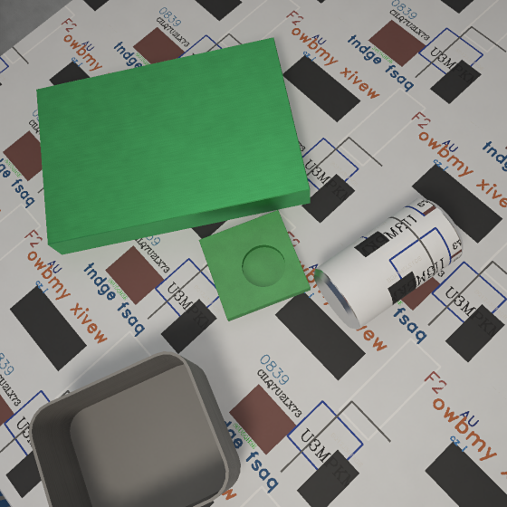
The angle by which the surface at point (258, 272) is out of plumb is 90 deg.
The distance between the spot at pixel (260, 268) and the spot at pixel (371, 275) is 5in.
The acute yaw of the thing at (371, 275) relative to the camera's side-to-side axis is 34 deg.
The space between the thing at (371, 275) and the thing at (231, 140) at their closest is 3in.
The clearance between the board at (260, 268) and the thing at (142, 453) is 2in.
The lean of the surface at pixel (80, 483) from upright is 1 deg.
